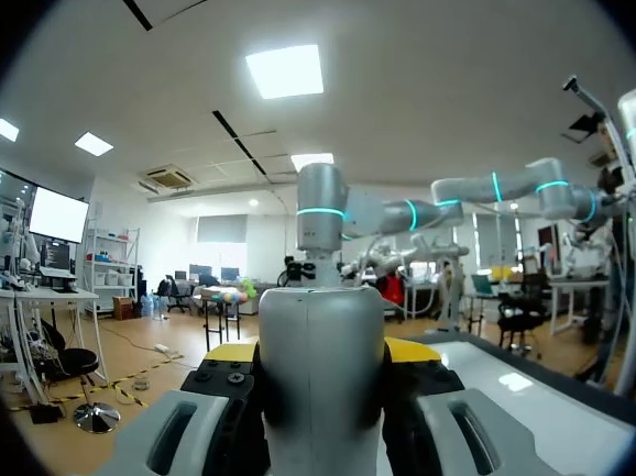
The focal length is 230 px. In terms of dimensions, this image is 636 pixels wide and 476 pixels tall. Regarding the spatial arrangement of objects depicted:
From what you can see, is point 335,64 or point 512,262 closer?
point 335,64

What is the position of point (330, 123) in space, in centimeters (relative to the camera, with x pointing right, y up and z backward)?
(13.5, 130.6, -242.9)

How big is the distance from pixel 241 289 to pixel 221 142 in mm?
1880

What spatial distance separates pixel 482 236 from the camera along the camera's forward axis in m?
4.274

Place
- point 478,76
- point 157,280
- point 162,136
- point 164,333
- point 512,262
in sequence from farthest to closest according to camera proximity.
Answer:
point 157,280, point 512,262, point 164,333, point 162,136, point 478,76

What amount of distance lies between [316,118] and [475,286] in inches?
103.27

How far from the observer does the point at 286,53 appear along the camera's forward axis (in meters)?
1.358

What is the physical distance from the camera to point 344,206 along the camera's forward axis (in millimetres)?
490

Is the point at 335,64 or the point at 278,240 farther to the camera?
the point at 278,240

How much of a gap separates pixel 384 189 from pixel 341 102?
2.313m

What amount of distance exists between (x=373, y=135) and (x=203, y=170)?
273.2 centimetres

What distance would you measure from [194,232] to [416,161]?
5.116 meters

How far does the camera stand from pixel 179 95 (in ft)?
5.505

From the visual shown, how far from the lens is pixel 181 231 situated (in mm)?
5346

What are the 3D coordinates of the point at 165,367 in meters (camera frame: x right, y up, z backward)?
(-1.533, -1.280, -1.682)

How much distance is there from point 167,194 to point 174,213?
1.030 metres

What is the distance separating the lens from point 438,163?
313.2 centimetres

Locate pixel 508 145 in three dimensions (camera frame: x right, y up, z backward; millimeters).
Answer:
(2681, 1328, -2271)

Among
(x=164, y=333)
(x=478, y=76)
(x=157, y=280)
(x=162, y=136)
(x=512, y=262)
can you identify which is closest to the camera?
(x=478, y=76)

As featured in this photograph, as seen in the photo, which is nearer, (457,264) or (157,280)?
(457,264)

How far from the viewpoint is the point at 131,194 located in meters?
3.771

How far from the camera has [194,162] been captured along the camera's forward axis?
3.100m

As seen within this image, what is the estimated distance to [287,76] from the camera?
1616 millimetres
